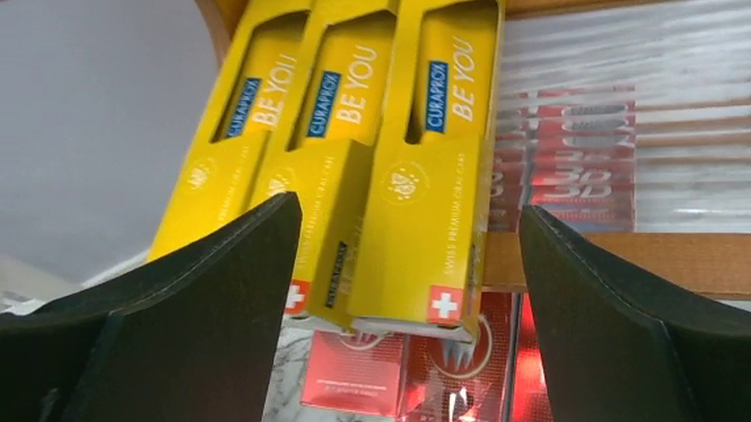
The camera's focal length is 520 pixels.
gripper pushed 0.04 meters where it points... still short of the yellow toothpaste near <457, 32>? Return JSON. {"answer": true}
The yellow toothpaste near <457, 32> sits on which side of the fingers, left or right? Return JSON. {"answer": "right"}
